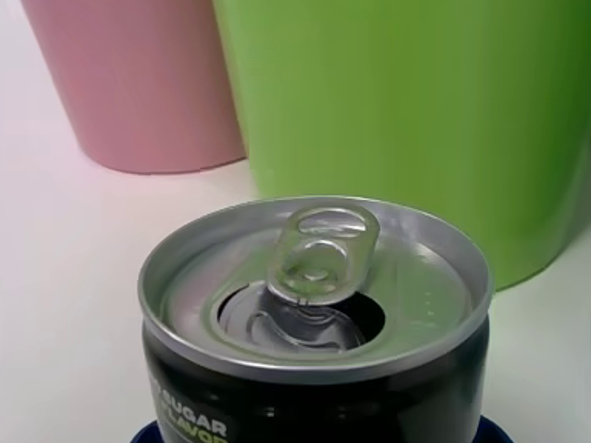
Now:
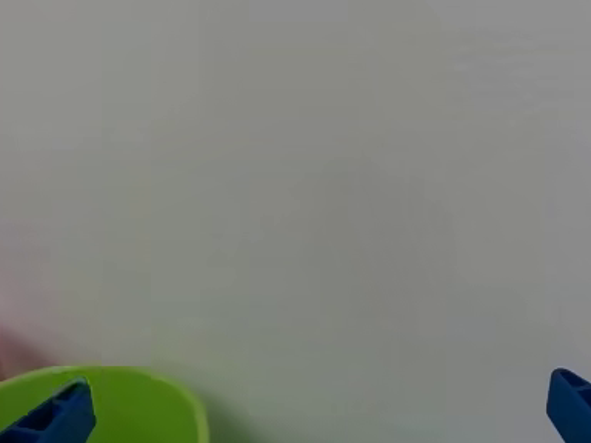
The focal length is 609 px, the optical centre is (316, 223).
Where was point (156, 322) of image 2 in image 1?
out of view
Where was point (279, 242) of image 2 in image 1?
out of view
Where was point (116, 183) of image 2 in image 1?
out of view
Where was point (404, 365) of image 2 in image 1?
out of view
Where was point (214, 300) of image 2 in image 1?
out of view
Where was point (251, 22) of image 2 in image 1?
out of view
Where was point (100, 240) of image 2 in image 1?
out of view
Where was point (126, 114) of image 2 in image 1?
out of view
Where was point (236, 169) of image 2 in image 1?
out of view
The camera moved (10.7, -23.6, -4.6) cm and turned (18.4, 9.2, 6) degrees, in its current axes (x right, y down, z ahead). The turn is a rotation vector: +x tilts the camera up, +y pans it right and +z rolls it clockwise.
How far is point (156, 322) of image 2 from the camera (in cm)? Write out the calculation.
Match in image 1: out of view, so can't triangulate
Depth by eye ≈ 33.4 cm
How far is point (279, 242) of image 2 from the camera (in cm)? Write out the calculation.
Match in image 1: out of view, so can't triangulate
Depth by eye ≈ 27.1 cm
